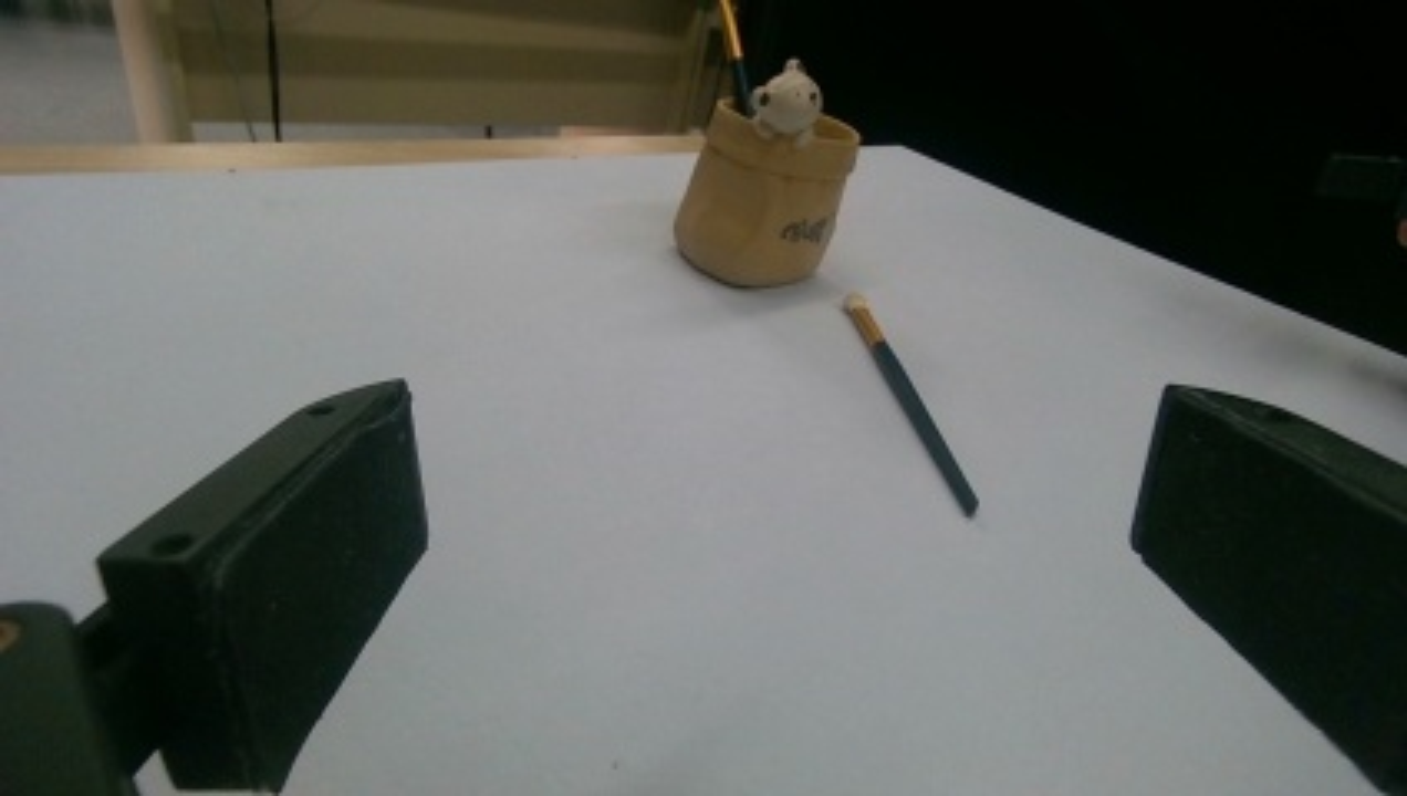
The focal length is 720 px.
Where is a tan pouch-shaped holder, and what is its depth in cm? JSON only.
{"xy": [754, 220], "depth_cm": 34.5}
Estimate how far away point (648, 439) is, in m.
0.248
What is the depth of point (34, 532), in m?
0.165
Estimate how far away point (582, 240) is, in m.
0.372
